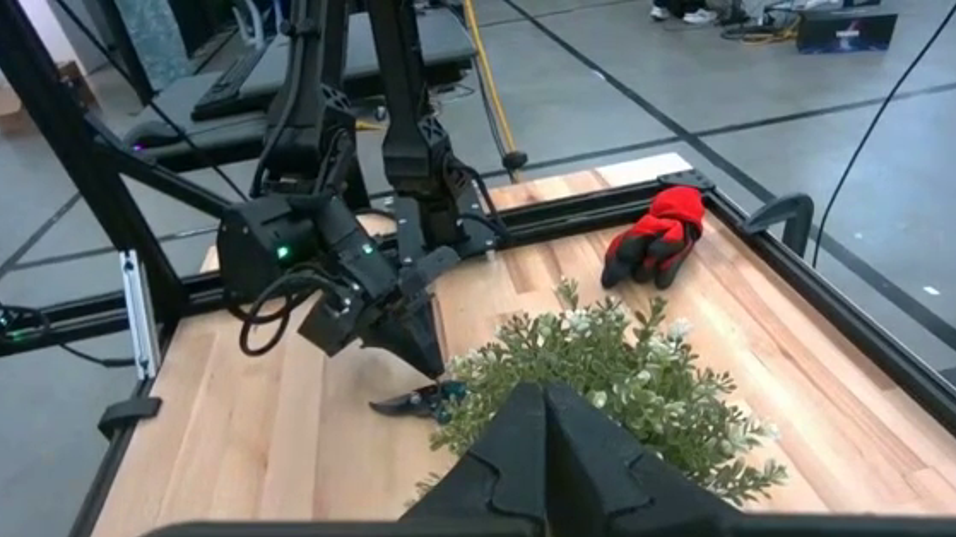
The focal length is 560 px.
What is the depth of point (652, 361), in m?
0.274
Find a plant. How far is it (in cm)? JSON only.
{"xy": [638, 377], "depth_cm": 24.2}
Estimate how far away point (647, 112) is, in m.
3.363
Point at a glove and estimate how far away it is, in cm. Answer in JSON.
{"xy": [650, 248], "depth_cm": 62.1}
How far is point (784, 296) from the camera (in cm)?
60.4
